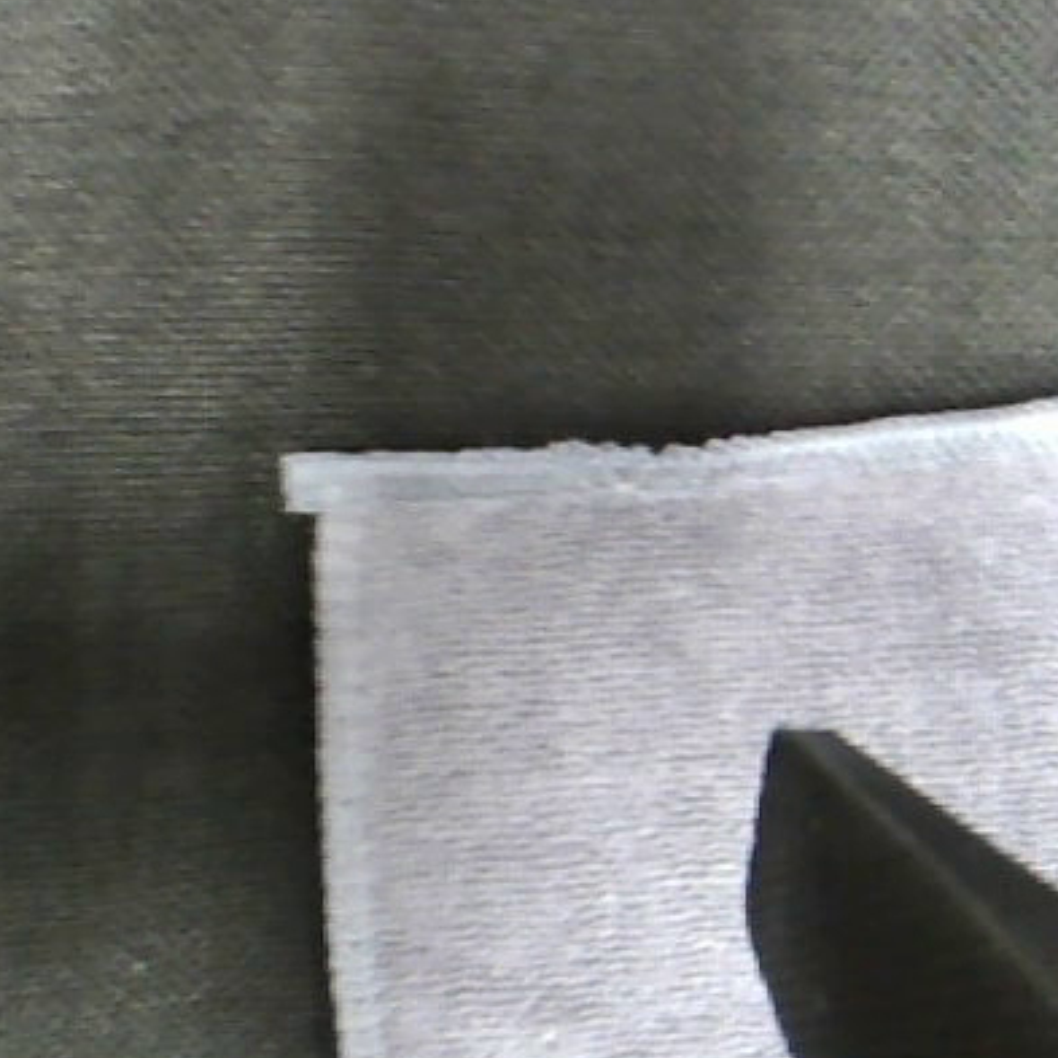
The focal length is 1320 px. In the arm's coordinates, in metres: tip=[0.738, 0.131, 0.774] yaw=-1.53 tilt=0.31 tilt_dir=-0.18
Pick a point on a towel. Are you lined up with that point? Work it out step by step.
Towel: at (574, 633)
Going straight down, the gripper lands at: (342, 735)
Error right in the image ≈ 0.026 m
Error up in the image ≈ 0.011 m
Image right, in the arm's axes = (cos(yaw), sin(yaw)) = (cos(-1.53), sin(-1.53)) = (0.041, -0.999)
Image up, in the arm's axes = (-sin(yaw), cos(yaw)) = (0.999, 0.041)
Move = error right × image right + error up × image up = 0.026 × (0.041, -0.999) + 0.011 × (0.999, 0.041) = (0.012, -0.026) m
Goal = tip + move = (0.738, 0.131) + (0.012, -0.026) = (0.750, 0.105) m
Length of the move = √(0.012² + (-0.026)²) = 0.029 m
Lined up (within 0.02 m)? 0.029 ≥ 0.02, so no
